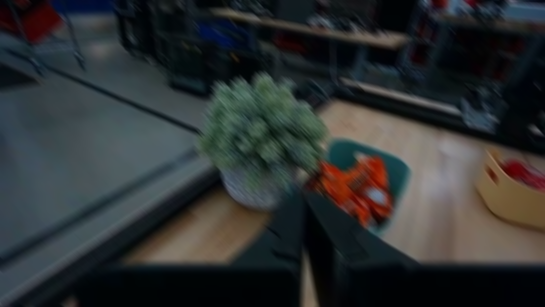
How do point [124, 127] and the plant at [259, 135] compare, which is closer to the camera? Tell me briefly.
The plant at [259, 135], I think.
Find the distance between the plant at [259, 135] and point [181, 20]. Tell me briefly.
Close to 3.71 metres.
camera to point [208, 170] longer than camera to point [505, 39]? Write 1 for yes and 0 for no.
0
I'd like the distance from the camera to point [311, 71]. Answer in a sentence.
The depth is 3.66 metres.
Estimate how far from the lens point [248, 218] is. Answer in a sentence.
That's 0.32 metres.
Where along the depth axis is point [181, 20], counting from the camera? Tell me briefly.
About 3.38 metres from the camera.
